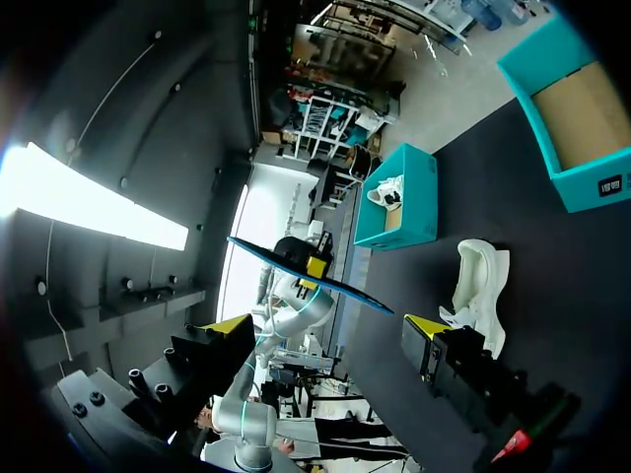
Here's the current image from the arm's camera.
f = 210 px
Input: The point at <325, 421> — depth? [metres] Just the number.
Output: 1.21
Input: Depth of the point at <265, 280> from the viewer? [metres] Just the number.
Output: 1.73
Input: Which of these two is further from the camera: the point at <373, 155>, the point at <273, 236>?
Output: point at <273, 236>
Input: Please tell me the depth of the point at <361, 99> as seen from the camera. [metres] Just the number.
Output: 2.70
